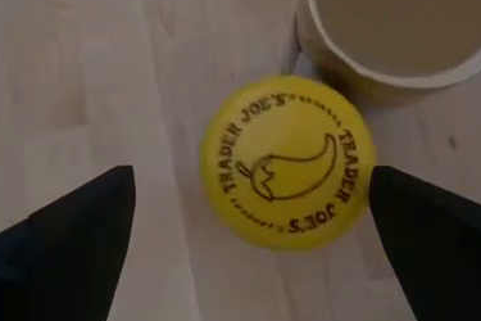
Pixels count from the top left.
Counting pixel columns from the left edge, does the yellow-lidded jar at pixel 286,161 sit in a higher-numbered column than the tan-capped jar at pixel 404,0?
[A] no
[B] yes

A

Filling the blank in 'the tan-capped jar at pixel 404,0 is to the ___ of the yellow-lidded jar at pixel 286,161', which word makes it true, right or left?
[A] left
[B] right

B

